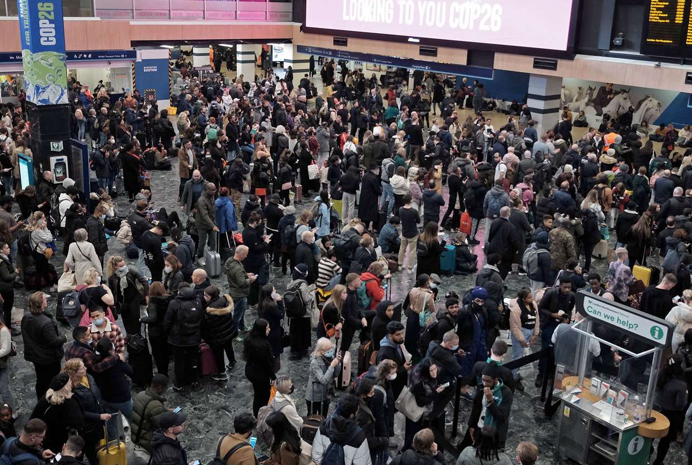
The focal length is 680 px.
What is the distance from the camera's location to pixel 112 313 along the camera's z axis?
8283 mm

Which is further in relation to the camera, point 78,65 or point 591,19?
point 78,65

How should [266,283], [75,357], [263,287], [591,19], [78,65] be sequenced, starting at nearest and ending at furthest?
[75,357]
[263,287]
[266,283]
[591,19]
[78,65]

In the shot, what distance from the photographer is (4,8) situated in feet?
74.6

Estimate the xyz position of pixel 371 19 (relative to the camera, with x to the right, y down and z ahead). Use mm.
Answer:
(991, -8110, 25600)

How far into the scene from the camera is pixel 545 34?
20.4 m

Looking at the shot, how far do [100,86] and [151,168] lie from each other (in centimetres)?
777

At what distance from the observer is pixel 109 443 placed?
275 inches

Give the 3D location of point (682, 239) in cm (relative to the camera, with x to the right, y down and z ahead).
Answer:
(529, 11, 1065)

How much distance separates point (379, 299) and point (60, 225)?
21.9 feet

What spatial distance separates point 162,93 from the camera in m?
26.2

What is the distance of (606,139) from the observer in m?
17.8

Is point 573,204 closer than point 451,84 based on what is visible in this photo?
Yes

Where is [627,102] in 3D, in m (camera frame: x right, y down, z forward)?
(9.79, -4.51, 23.41)

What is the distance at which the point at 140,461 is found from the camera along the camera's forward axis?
6.15 m

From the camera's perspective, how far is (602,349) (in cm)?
847

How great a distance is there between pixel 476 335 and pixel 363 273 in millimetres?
1810

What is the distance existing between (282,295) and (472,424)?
15.2 feet

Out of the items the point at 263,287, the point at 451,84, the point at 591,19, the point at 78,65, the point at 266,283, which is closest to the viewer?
the point at 263,287

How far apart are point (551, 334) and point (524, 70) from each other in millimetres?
14606

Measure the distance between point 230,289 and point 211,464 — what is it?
3898 millimetres

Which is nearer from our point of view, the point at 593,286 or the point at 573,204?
the point at 593,286

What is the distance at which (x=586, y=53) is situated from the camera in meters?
19.8
